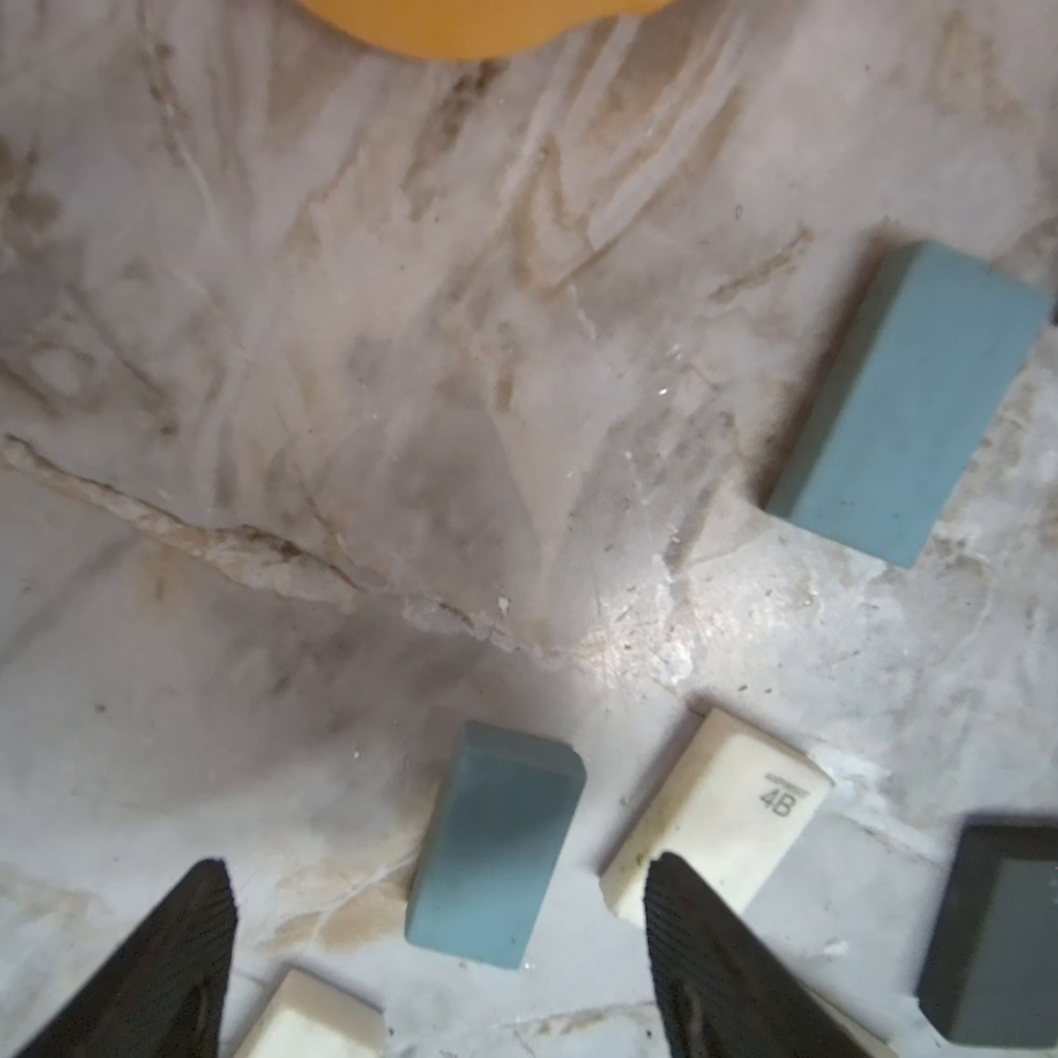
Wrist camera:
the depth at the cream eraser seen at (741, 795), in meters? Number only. 0.111
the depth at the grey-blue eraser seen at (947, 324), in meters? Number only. 0.093
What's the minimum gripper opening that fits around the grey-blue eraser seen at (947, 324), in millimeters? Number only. 26
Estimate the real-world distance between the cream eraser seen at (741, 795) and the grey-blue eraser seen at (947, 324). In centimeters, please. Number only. 8.1
